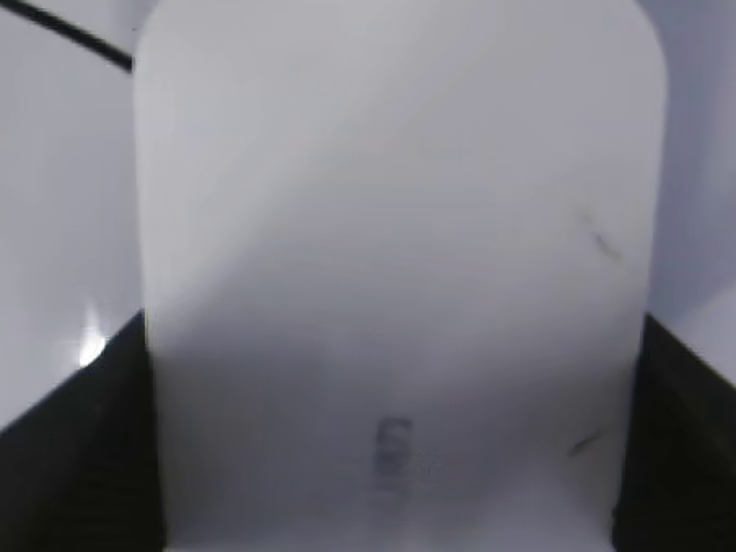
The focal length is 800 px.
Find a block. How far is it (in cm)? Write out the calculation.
Location: (394, 264)
Endpoints: (142, 276), (648, 276)
Size in pixels = 648 − 142 = 506 px
Physical size ≈ 6.2 cm
Depth = focal length × physical size / size in pixels = 800 × 6.2 / 506 = 9.8 cm
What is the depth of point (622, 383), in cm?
10.1
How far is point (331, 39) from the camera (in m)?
0.09
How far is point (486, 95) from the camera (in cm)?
9.2
